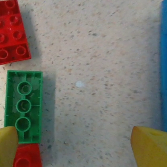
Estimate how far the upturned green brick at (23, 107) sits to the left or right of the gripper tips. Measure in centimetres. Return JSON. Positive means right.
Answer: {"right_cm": -4.7}
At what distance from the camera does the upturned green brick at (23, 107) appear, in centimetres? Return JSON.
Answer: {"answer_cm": 14.6}
